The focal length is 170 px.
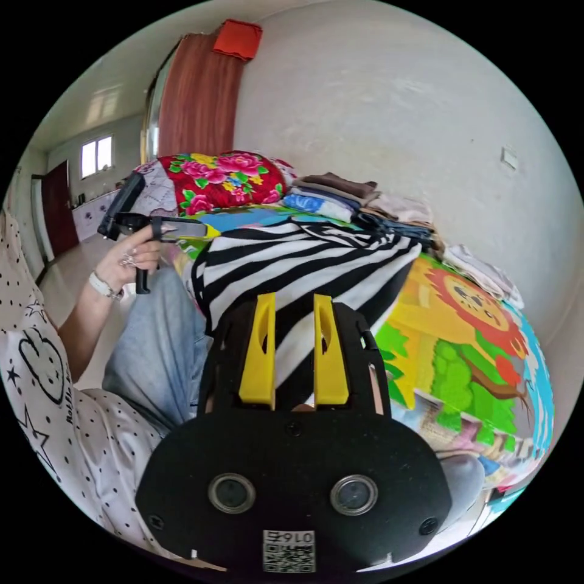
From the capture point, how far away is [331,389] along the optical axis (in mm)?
62

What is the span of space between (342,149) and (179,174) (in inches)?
40.36

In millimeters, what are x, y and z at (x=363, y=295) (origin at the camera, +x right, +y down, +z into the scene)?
(116, -1, 269)

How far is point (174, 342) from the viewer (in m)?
0.368

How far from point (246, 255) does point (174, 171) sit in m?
0.812

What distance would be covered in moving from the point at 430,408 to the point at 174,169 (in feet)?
4.093

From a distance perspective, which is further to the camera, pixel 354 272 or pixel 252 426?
pixel 354 272

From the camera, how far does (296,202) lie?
885 mm

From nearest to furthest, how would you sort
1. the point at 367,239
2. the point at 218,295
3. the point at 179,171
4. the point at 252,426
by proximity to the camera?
the point at 252,426 < the point at 218,295 < the point at 367,239 < the point at 179,171

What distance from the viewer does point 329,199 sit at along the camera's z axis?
82.4cm

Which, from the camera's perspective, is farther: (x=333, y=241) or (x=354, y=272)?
(x=333, y=241)

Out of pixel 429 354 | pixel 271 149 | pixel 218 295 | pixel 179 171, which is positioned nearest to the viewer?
pixel 429 354

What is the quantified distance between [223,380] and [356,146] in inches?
53.37

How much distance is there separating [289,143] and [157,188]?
3.476 feet

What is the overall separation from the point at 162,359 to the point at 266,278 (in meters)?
0.322

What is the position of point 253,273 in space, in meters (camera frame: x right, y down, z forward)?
(-0.074, -0.043, 0.312)

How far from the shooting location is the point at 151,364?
0.296m

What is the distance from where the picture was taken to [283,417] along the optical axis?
0.048m

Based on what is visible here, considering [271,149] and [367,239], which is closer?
[367,239]

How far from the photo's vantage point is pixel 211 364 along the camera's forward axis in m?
0.070

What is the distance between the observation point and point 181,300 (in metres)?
0.394

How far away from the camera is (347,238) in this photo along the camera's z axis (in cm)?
50.8

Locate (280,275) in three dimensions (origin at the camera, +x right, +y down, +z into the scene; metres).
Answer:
(-0.023, -0.037, 0.306)
